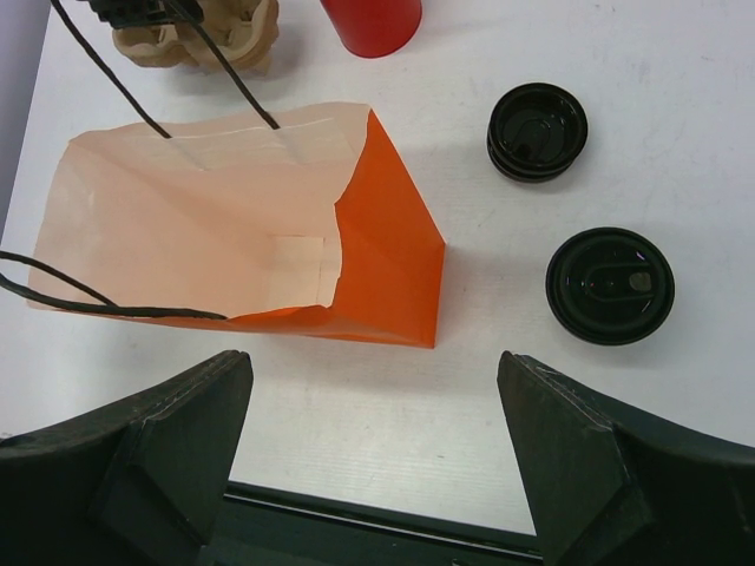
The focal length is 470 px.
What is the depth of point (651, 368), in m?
0.41
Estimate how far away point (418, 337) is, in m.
0.40
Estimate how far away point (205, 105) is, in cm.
62.2
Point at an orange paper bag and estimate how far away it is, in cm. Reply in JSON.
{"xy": [240, 224], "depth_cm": 47.0}
